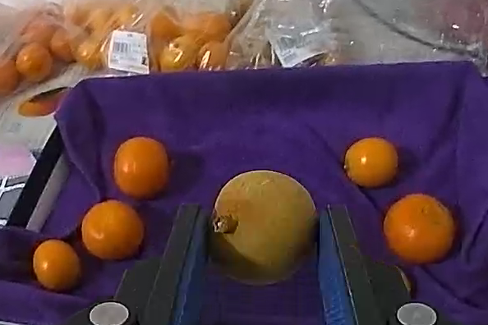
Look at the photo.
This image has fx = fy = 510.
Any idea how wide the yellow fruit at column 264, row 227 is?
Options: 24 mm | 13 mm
24 mm
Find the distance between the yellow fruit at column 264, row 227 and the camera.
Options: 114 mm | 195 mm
114 mm
